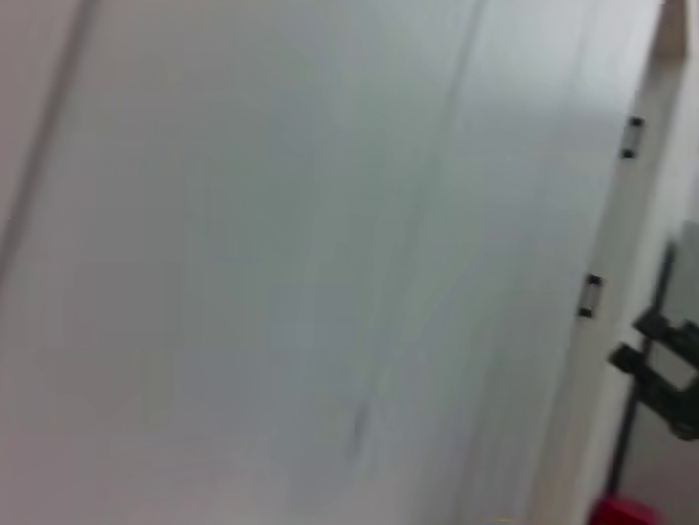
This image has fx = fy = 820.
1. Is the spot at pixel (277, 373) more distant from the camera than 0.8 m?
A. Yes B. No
B
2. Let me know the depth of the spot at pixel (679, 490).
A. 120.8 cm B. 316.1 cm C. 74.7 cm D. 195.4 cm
B
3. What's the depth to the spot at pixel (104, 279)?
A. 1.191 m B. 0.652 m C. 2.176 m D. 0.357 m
D
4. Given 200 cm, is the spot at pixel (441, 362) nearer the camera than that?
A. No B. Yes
B
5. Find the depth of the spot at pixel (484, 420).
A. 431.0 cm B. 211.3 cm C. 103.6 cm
C
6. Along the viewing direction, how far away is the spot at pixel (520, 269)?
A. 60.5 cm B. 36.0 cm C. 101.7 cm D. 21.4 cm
C
